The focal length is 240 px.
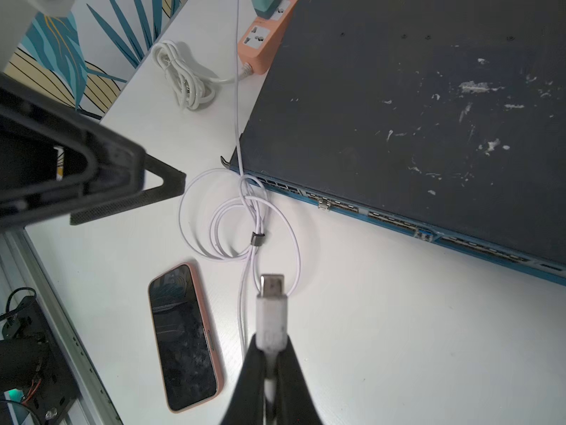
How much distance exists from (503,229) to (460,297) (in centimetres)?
7.0

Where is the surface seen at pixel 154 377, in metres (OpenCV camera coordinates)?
(-0.163, 0.194, 0.294)

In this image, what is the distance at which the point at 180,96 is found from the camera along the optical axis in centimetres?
38.8

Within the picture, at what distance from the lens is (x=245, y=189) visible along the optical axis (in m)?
0.301

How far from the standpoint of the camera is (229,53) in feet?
1.321

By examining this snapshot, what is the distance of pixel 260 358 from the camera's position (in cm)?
7.8

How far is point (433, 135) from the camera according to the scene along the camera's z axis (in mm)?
232

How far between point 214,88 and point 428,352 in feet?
1.421

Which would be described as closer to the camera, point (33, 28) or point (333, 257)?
point (333, 257)

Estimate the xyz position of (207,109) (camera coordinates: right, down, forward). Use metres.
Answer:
(-0.126, -0.158, 0.385)

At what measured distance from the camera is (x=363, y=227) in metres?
0.271

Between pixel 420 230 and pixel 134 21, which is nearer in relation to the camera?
pixel 420 230

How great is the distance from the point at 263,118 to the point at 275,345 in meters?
0.263

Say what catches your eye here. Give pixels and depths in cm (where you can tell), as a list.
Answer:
- phone (185, 338): 28.7 cm
- network switch (413, 110): 24.4 cm
- table (394, 331): 23.9 cm
- charging cable (247, 221)

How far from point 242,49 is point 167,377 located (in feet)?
1.402

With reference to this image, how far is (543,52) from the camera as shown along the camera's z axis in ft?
0.736

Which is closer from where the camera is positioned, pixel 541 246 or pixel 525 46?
pixel 541 246

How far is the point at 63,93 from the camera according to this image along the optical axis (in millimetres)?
449
